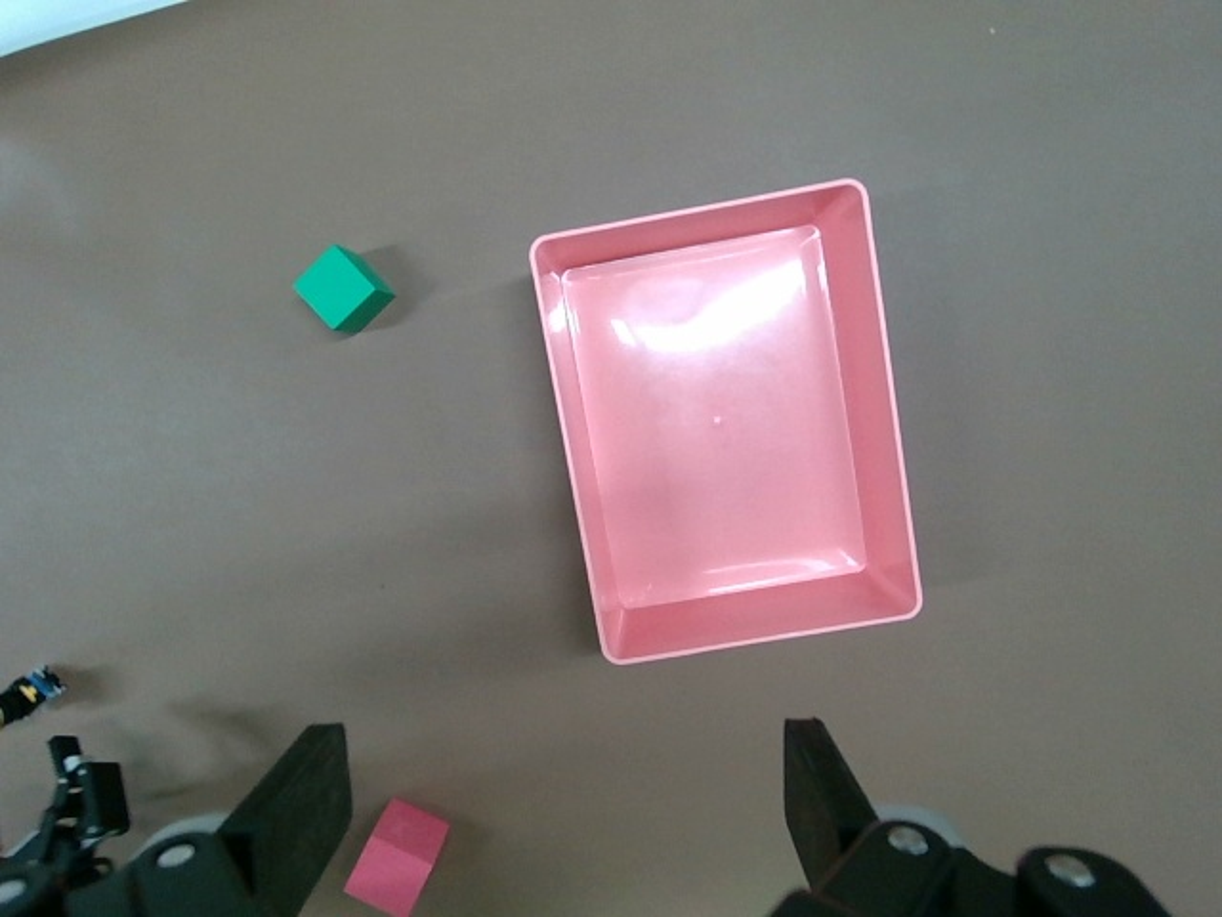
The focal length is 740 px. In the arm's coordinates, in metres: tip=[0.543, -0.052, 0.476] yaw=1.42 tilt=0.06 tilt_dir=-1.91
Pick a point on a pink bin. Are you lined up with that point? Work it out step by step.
Pink bin: pixel (892, 461)
Going straight down, the gripper lands at: (633, 472)
Gap right in the picture ~ 0.193 m
Gap up in the picture ~ 0.018 m
Picture right, in the arm's axes = (cos(yaw), sin(yaw)) = (cos(1.42), sin(1.42)) = (0.150, 0.989)
Picture up, in the arm's axes = (-sin(yaw), cos(yaw)) = (-0.989, 0.150)
Move = gap right * picture right + gap up * picture up = 0.193 * (0.150, 0.989) + 0.018 * (-0.989, 0.150) = (0.011, 0.194) m
Target = tip + move = (0.543, -0.052) + (0.011, 0.194) = (0.554, 0.142) m
Distance to move = sqrt(0.011**2 + 0.194**2) = 0.194 m
Lined up (within 0.02 m)? 0.194 >= 0.02, so no
